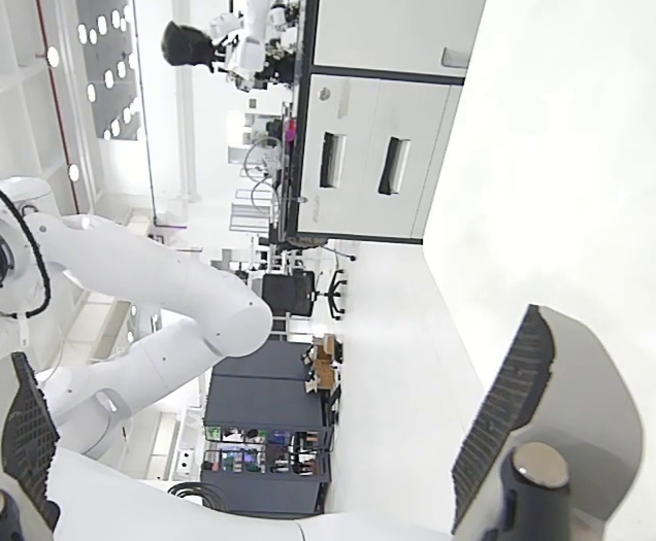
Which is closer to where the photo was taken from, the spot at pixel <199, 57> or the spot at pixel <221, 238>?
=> That's the spot at pixel <199, 57>.
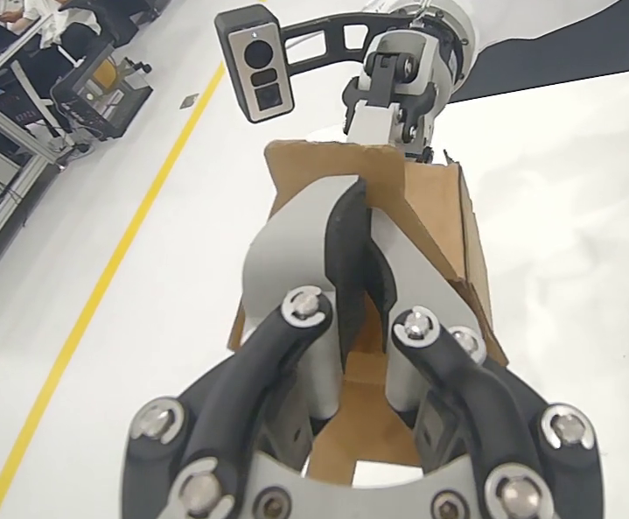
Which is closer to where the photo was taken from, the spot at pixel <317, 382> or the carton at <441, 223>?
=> That's the spot at pixel <317, 382>.
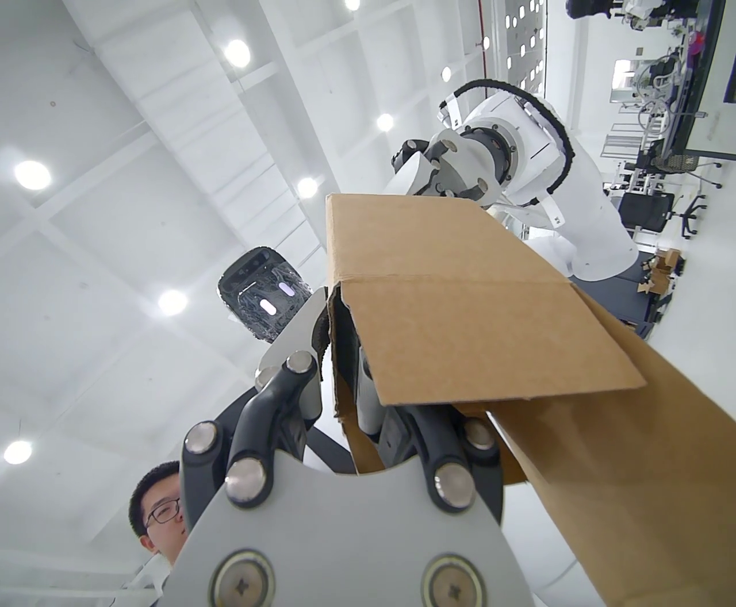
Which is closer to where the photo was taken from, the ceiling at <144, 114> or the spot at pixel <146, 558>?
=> That's the ceiling at <144, 114>.
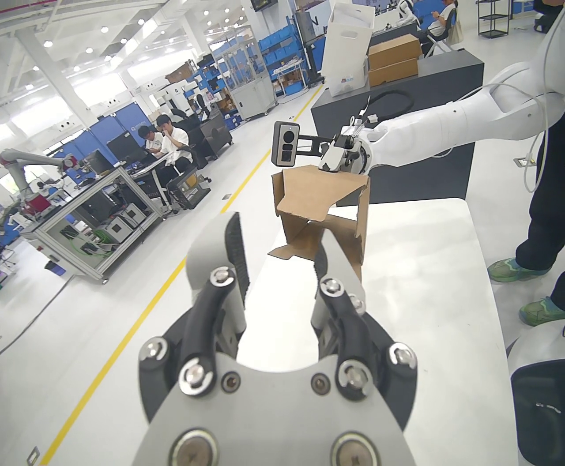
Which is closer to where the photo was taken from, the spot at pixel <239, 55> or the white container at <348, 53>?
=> That's the white container at <348, 53>.
